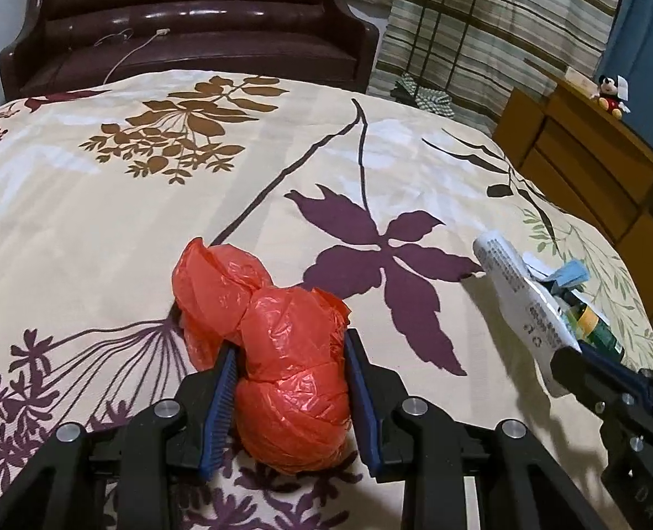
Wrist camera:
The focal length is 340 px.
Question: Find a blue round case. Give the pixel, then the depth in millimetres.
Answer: blue round case not found

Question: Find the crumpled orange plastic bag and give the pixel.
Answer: (279, 353)

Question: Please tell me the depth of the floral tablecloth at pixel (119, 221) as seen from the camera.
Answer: 168 mm

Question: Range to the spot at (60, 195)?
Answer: 169 mm

